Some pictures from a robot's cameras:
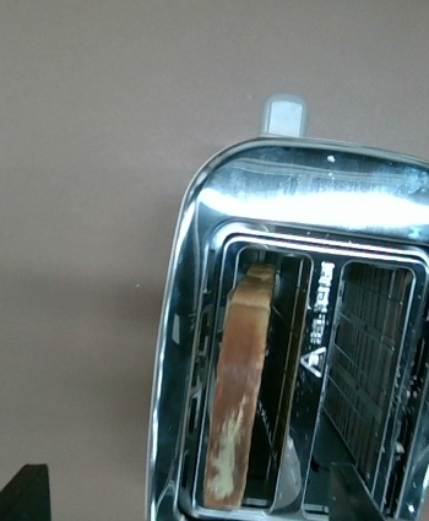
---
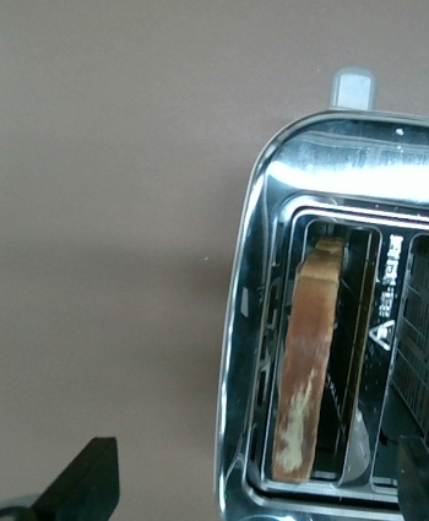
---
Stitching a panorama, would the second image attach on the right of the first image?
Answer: no
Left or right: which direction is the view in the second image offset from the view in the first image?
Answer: left
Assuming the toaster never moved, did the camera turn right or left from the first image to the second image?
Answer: left
